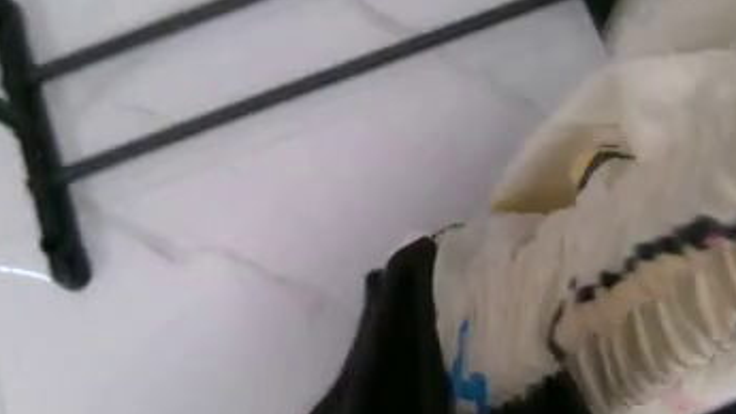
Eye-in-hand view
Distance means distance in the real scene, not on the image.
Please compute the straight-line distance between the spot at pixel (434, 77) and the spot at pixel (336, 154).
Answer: 6.0in
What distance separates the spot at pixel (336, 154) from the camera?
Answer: 33.3in
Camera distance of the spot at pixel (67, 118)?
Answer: 35.0in
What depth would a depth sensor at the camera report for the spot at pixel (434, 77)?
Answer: 34.0in
